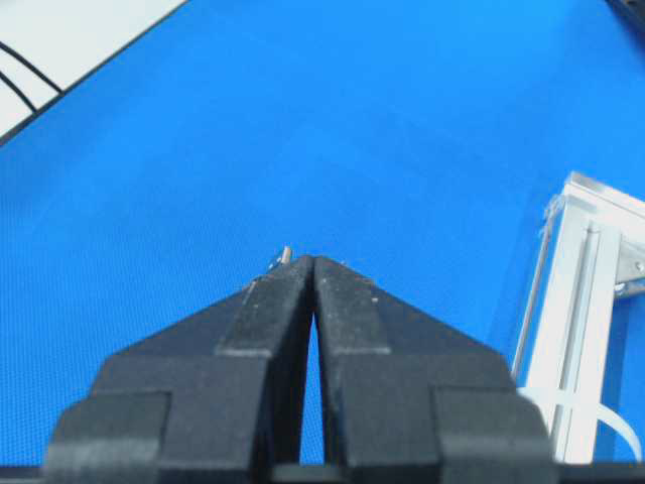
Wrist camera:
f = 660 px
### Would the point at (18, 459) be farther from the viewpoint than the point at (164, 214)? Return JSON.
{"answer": false}

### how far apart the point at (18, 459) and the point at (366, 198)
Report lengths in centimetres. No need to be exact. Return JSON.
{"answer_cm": 19}

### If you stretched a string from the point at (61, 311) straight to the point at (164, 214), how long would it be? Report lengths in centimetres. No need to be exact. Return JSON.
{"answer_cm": 6}

